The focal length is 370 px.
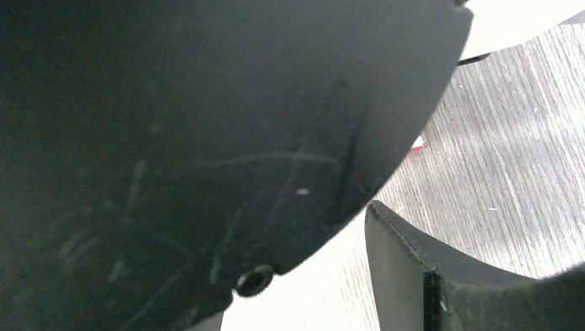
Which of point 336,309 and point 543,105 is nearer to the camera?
point 543,105

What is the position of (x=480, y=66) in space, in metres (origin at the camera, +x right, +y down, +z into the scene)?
(0.120, -0.063, 0.228)

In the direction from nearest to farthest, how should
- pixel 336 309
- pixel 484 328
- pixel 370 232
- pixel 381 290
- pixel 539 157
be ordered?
pixel 484 328, pixel 381 290, pixel 370 232, pixel 539 157, pixel 336 309

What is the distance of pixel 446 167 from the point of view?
0.758 ft

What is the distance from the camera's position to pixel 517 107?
8.65 inches

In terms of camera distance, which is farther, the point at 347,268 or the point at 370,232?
the point at 347,268

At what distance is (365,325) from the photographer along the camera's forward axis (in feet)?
0.80

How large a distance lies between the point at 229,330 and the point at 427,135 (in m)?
0.20

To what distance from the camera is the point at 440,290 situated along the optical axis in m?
0.07

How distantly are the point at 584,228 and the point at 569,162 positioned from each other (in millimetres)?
39

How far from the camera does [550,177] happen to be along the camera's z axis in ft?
0.70

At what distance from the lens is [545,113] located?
21.5 centimetres

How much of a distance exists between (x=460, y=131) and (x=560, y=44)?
0.08 metres

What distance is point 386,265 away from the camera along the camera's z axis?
10.8cm

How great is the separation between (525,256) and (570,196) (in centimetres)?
4.4

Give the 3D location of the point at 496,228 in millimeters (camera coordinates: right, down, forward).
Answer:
(126, 39, 220)

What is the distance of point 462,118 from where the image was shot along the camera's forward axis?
0.753ft

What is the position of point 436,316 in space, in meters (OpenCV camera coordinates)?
(0.027, 0.029, 0.068)

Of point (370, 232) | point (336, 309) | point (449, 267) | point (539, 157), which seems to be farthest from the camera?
point (336, 309)

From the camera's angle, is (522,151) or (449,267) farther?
(522,151)

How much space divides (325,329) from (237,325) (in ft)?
0.22

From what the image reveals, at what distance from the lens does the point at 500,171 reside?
22.1 cm

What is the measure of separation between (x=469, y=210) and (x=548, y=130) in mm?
67
